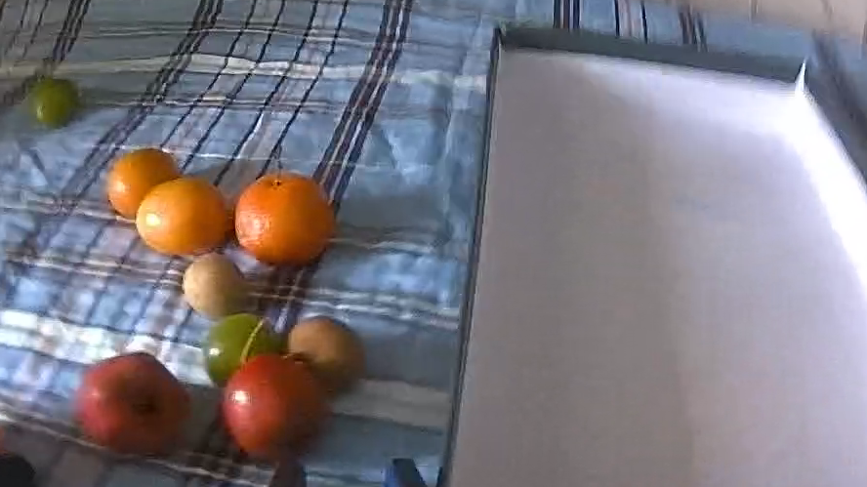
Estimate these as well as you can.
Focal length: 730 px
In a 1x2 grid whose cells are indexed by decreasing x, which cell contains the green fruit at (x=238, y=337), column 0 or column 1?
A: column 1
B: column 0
A
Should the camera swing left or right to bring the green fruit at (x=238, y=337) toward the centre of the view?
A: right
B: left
B
